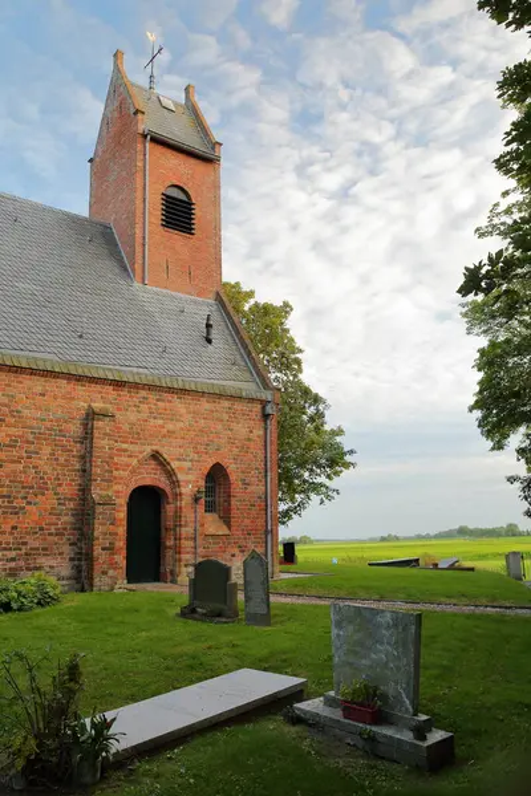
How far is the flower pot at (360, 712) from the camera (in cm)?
593.4
